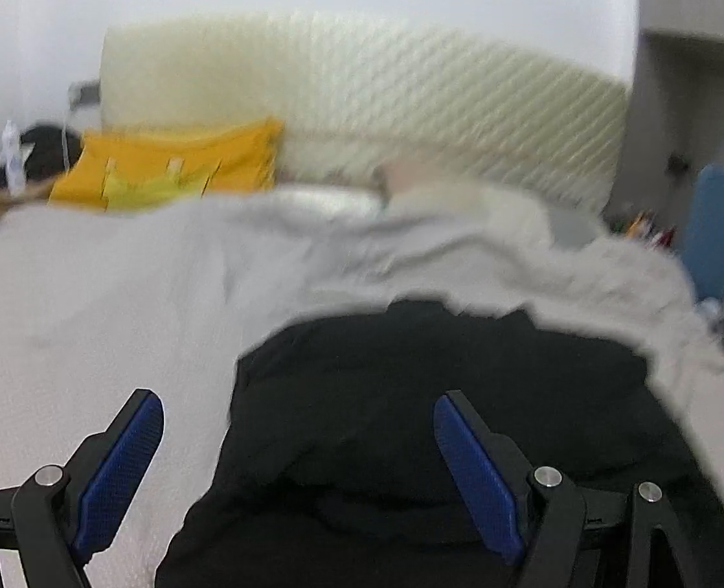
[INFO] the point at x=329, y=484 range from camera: 0.248 meters.
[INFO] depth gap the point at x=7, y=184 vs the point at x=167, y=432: 0.485 meters.
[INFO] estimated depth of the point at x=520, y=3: 0.970 meters.
